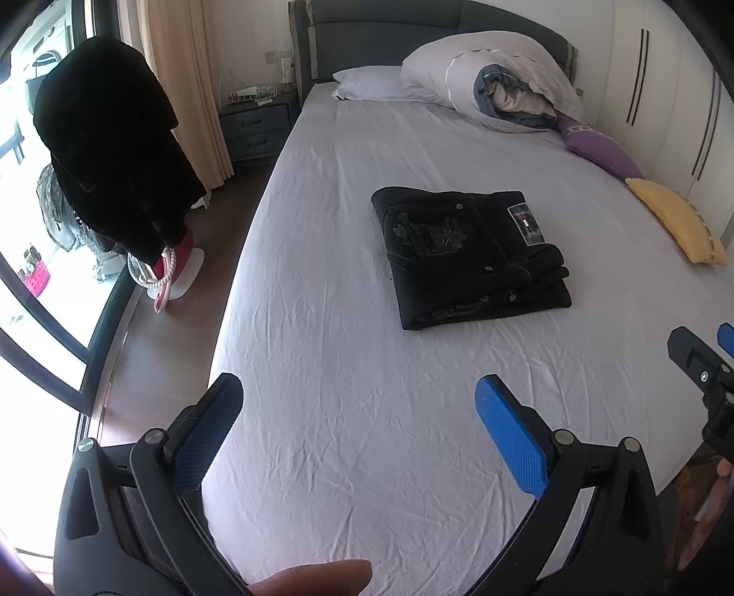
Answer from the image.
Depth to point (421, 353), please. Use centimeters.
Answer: 25
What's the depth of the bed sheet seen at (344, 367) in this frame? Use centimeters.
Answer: 24
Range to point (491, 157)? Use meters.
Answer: 0.55
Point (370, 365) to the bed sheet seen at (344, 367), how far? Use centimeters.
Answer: 2
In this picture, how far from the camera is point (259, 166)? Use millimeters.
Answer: 1438
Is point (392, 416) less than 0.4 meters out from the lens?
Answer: Yes
